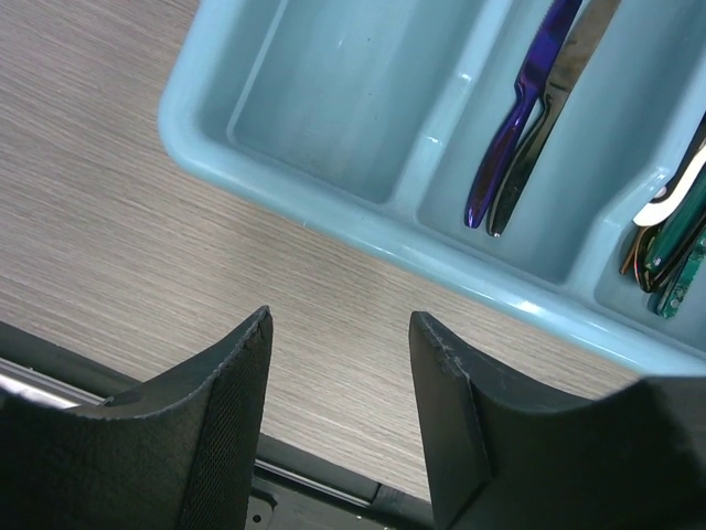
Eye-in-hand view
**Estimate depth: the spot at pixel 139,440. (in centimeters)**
The spot at pixel 139,440 sits about 5.3 centimeters away.

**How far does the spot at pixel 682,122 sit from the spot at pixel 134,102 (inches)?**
approx 13.5 inches

